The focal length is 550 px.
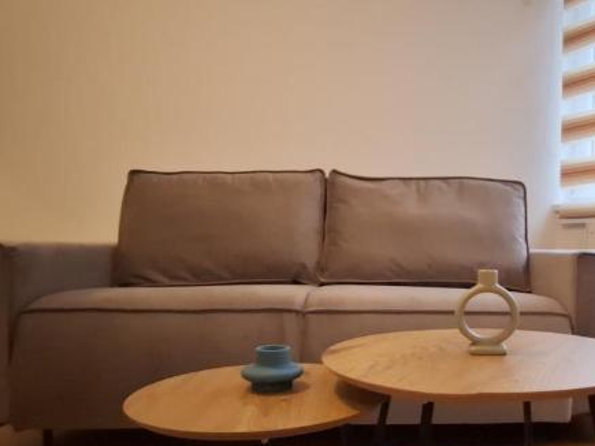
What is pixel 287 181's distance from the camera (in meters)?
2.33

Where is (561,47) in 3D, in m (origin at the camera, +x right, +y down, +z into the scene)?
(1.28, -0.86, 2.51)

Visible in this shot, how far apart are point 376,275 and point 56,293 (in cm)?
101

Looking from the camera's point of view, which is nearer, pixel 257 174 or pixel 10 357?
pixel 10 357

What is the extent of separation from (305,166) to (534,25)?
1299 mm

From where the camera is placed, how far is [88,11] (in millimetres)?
2978

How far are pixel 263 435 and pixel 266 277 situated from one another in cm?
148

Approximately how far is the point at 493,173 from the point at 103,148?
181 cm

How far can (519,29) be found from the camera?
257 centimetres

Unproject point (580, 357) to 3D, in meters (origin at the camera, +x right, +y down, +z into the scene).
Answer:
(0.46, 0.22, 0.80)

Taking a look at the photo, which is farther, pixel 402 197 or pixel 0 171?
pixel 0 171

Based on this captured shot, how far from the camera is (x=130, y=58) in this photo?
2924 millimetres

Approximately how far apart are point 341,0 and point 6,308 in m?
1.88

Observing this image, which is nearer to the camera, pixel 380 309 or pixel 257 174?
pixel 380 309

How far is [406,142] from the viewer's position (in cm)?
265

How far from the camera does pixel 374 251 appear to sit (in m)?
2.09

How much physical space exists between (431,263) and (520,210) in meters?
0.45

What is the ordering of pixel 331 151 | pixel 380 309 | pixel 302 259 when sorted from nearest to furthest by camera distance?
1. pixel 380 309
2. pixel 302 259
3. pixel 331 151

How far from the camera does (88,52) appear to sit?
297 centimetres

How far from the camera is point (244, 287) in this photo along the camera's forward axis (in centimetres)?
193

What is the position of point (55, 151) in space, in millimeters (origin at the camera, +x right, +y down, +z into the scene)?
(-1017, -298, 2986)

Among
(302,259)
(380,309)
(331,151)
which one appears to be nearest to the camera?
(380,309)

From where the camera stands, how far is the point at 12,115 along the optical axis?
303cm
